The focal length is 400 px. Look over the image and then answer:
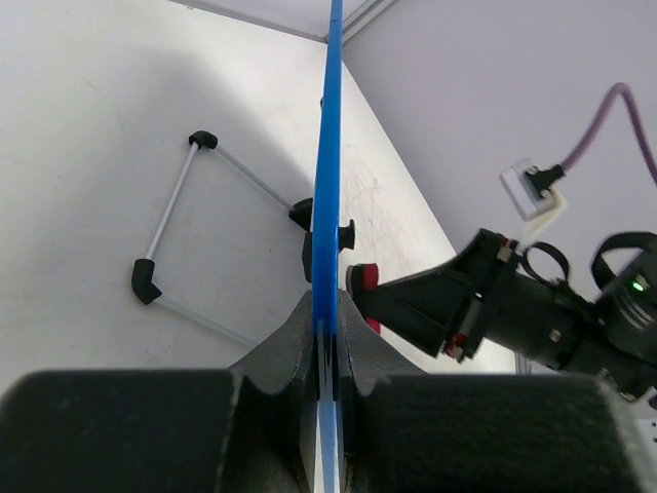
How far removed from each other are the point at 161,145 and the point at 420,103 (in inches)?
23.74

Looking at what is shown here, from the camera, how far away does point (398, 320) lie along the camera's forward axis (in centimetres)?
31.8

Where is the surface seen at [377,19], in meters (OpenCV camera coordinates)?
(0.087, -0.437, 0.748)

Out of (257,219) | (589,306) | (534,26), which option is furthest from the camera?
(534,26)

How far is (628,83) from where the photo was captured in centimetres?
64.5

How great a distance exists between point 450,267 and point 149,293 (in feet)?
0.67

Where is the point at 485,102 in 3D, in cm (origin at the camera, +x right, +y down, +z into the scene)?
(28.1, -27.5, 73.1)

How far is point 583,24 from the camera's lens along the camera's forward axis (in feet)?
2.10

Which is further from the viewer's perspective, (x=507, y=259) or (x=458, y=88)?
(x=458, y=88)

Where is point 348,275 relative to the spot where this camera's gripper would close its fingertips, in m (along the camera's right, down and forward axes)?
(0.017, 0.002, 0.195)

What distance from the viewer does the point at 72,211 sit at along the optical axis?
21.5 centimetres

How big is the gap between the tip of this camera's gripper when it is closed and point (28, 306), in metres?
0.14

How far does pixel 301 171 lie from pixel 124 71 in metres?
0.19

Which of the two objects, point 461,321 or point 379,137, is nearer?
point 461,321

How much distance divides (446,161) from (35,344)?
2.445ft

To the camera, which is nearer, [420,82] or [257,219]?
[257,219]

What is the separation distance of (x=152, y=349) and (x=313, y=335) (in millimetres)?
150

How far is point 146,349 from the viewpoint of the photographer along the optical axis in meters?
0.21

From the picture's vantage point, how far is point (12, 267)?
18.1cm

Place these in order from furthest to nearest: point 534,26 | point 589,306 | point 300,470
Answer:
point 534,26 → point 589,306 → point 300,470

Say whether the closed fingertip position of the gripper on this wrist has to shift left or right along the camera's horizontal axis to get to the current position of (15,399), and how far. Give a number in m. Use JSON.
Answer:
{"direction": "left", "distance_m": 0.024}

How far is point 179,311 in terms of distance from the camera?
0.24 metres

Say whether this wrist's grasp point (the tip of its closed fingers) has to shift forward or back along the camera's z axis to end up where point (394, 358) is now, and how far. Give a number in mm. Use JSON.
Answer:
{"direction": "back", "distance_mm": 65}

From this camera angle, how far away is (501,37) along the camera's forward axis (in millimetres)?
687

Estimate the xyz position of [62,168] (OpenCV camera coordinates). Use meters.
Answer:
(-0.149, -0.046, 0.220)

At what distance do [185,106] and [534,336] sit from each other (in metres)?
0.32

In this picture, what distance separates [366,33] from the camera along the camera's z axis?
0.76 metres
